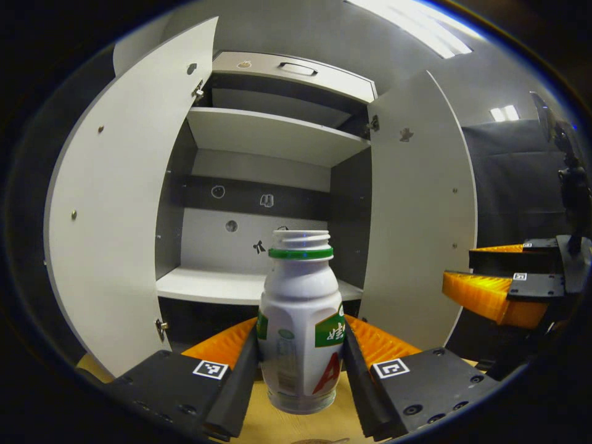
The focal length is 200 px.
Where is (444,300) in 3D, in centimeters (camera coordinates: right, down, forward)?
(23.6, 14.1, 22.3)

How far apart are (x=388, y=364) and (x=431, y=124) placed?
1.369 ft

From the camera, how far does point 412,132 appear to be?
12.57 inches

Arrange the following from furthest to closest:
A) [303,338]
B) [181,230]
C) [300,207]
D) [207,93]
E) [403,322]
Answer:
[300,207] > [181,230] > [207,93] > [403,322] > [303,338]

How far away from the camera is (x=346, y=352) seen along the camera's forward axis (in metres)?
0.096

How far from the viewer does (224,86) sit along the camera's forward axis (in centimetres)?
42.3

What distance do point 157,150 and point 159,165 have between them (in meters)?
0.035

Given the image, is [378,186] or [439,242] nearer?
[439,242]

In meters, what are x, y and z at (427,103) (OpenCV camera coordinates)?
(0.267, -0.277, 0.264)

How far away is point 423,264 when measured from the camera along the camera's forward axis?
0.284 metres

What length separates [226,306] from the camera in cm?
55.8

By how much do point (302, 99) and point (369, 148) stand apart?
271mm

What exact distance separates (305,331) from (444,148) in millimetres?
366

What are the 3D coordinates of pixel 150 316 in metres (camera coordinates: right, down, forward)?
(-0.263, 0.191, 0.242)

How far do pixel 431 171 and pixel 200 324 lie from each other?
73.4 cm

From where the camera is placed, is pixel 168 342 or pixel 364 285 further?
pixel 364 285

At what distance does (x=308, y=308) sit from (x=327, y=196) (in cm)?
63.8

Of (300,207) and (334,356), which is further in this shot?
(300,207)

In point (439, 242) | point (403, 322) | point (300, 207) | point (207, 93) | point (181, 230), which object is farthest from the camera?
point (300, 207)

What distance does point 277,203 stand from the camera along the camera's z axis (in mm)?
650

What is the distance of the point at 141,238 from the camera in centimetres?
24.3

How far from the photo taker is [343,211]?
23.26 inches

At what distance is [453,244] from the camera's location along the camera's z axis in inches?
9.15
